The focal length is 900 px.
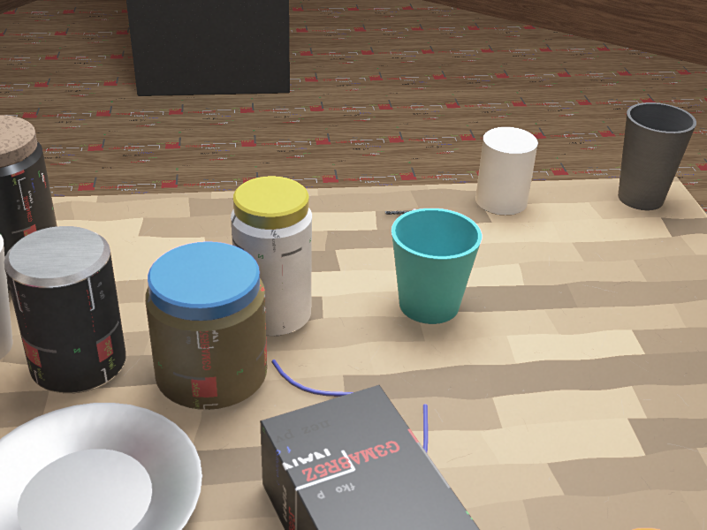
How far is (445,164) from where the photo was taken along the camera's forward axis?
9.025ft

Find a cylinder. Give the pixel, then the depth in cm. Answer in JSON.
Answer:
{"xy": [505, 170], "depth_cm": 88.6}

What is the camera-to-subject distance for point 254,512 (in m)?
0.61

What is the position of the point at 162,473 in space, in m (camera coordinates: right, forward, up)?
(-0.131, 0.620, -0.143)

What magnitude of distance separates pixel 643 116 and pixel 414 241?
1.026ft

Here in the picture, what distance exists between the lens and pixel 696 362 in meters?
0.74

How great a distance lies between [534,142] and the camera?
0.89 meters

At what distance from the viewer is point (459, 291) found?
0.76 meters

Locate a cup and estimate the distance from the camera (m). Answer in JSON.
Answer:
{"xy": [433, 276], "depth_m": 0.733}

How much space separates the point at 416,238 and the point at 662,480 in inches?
11.06

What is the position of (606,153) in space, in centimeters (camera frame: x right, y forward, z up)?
(79.7, 284.4, 35.2)

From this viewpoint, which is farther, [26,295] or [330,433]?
[26,295]

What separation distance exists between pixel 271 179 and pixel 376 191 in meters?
0.24

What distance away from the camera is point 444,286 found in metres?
0.74

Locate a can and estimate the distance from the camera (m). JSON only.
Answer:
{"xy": [66, 308], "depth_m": 0.640}

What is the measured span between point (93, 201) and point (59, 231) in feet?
0.81

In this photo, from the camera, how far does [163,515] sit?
0.59 metres

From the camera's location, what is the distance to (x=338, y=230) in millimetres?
884

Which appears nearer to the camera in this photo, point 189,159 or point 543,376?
point 543,376

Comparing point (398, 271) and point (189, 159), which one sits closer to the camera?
point (398, 271)
